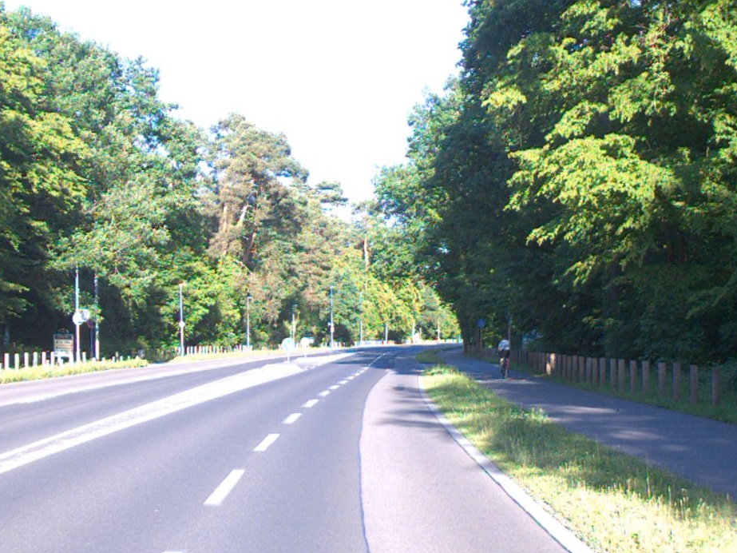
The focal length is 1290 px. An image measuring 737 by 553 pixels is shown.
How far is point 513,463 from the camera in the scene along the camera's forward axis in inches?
627

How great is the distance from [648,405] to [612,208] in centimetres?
1102

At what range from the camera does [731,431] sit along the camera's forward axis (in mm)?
20007

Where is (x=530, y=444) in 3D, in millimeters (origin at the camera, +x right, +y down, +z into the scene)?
(2154, 2132, 17081)

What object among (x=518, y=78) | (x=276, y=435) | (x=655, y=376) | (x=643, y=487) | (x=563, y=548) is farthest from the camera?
(x=518, y=78)

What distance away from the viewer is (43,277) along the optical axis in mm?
70071

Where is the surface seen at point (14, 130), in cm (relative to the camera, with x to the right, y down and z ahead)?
(-1650, -645, 6026)

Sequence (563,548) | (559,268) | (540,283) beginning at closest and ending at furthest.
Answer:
(563,548) < (559,268) < (540,283)

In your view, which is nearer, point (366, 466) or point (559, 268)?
point (366, 466)

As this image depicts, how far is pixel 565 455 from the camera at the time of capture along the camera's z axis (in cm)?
1606

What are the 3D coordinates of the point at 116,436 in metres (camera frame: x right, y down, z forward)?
(-3.73, 2.27, 19.02)

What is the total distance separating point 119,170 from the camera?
7366cm

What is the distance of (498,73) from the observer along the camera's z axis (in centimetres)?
4459

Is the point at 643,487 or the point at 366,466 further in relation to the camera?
the point at 366,466

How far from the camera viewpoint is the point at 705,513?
10.9 metres

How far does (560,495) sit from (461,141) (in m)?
42.3

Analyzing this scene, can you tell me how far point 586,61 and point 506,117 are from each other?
5.76 m

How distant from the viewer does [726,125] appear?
36.3 m

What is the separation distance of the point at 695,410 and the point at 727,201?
10.8 meters

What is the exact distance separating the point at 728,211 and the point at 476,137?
2130 centimetres

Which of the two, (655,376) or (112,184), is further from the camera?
(112,184)

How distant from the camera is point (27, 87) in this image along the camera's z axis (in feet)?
203

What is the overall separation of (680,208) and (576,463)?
2316cm
